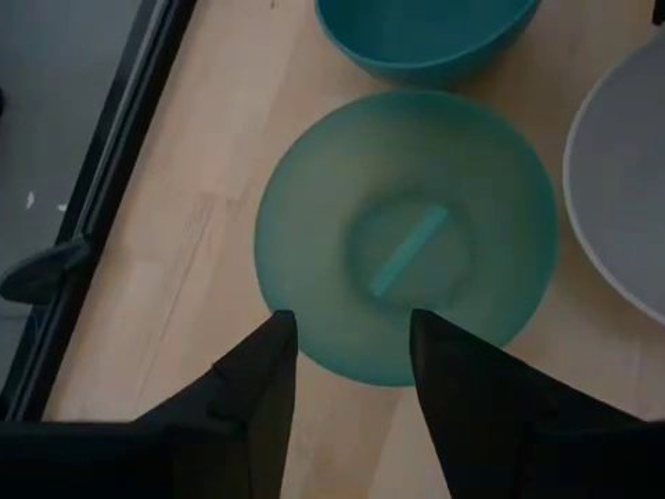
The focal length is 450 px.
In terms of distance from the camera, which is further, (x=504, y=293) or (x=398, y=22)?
(x=398, y=22)

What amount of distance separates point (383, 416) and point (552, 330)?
0.12 meters

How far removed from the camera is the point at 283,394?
81 millimetres

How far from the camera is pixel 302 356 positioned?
322 mm

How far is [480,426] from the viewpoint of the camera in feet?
0.24

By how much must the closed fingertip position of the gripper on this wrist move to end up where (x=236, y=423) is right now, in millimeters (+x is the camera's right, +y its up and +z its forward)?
(-18, -2, -54)

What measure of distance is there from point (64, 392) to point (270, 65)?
0.34 m

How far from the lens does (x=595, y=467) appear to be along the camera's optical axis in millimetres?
48

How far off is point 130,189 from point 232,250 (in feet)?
0.43

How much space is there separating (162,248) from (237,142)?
0.368 feet

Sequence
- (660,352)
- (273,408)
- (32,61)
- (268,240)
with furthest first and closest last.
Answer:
(32,61), (268,240), (660,352), (273,408)

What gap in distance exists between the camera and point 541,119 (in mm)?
300

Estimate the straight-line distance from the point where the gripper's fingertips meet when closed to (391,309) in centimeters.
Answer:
19.5

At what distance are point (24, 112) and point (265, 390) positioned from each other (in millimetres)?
2080

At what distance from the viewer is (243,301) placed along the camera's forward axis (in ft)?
1.14

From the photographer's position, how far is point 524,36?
314 mm

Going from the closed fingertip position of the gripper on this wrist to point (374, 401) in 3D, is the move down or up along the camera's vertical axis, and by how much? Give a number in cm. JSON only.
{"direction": "down", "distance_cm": 8.1}

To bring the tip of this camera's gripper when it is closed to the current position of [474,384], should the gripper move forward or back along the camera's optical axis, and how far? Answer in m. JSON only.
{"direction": "back", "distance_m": 0.036}

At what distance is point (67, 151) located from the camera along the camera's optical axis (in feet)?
5.10

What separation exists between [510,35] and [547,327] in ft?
0.57

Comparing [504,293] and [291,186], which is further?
[291,186]

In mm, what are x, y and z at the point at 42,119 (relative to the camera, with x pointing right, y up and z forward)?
(-1091, 486, 1637)

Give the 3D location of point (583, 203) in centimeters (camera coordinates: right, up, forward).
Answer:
(13.5, 2.5, 24.5)

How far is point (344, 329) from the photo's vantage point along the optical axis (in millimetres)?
304

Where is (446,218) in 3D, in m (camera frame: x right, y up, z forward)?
(0.076, 0.021, 0.303)

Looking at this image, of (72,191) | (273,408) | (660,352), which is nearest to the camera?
(273,408)

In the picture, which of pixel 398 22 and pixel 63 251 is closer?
pixel 398 22
